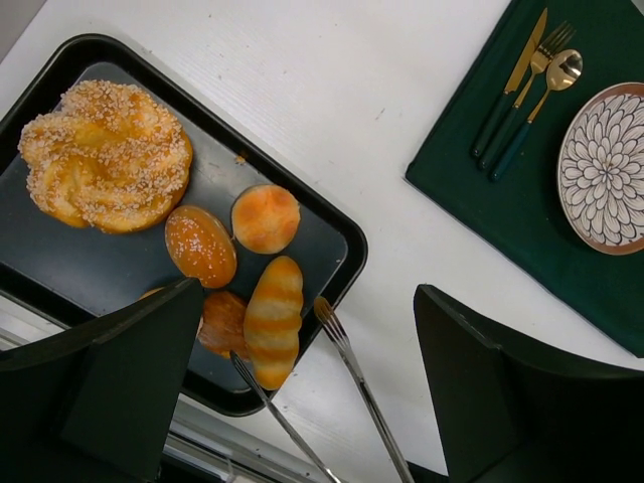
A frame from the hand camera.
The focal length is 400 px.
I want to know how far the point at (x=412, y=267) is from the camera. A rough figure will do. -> 18 inches
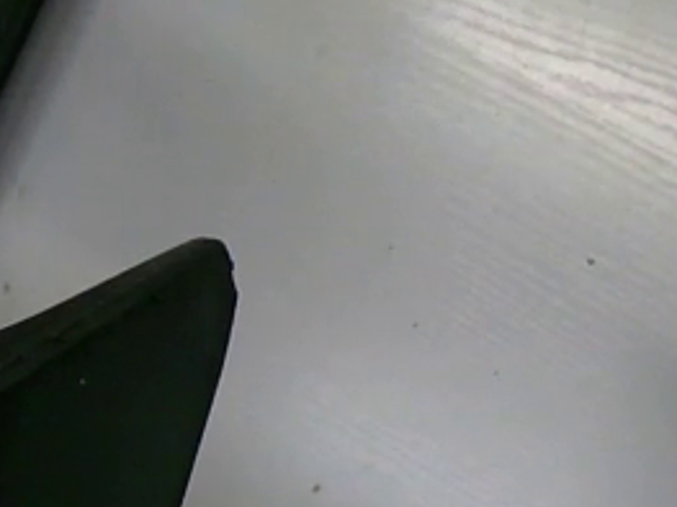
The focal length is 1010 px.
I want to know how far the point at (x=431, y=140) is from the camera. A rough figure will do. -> 14 inches
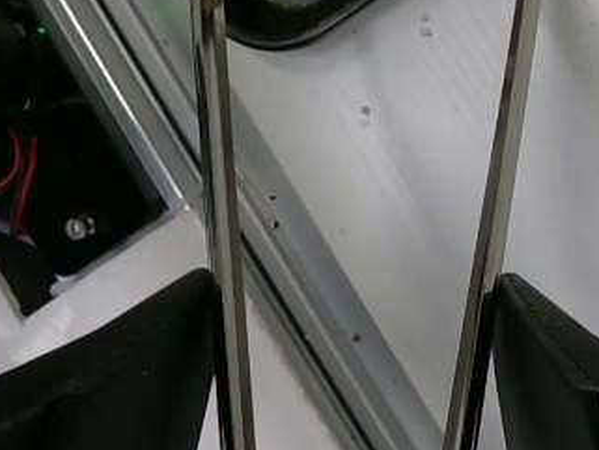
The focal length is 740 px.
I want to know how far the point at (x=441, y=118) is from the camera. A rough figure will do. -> 11 inches
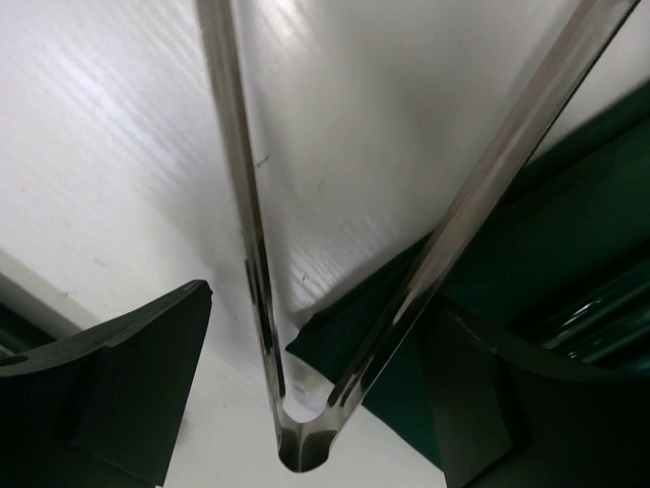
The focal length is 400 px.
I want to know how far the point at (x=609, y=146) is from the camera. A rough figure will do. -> 5 inches
